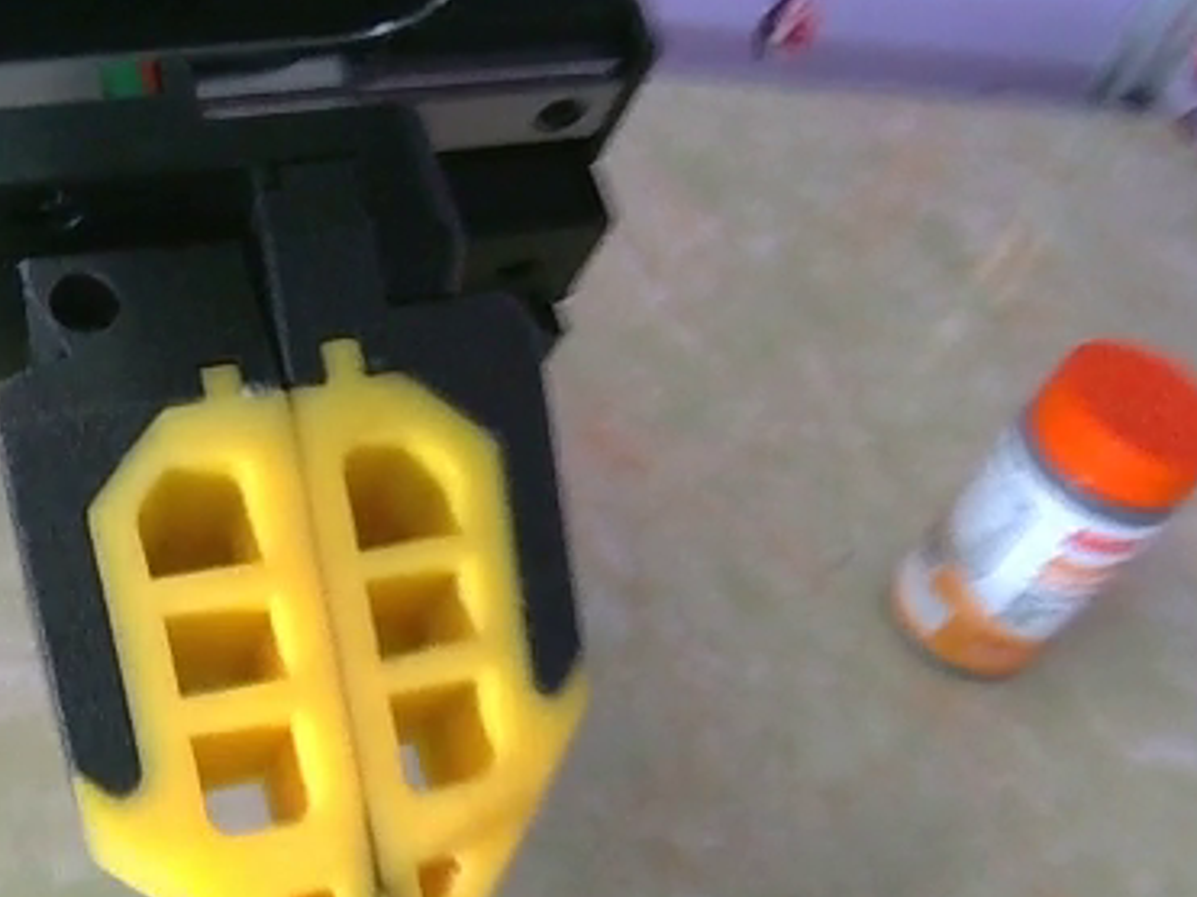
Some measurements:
With image rows numbered from the top starting at zero, is the row number of the orange-capped bottle located at [1117, 433] larger than that of the metal strip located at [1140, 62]? yes
For a person standing where the camera is and facing the same way, which hand, left or right, is farther from the metal strip? left
If you spun the picture half a turn, which of the metal strip or the orange-capped bottle located at [1117, 433] would sit lower in the frame? the metal strip
Which side of centre would the metal strip appear on in a copy of this photo wrongly mirrored left-to-right once, left or right? left
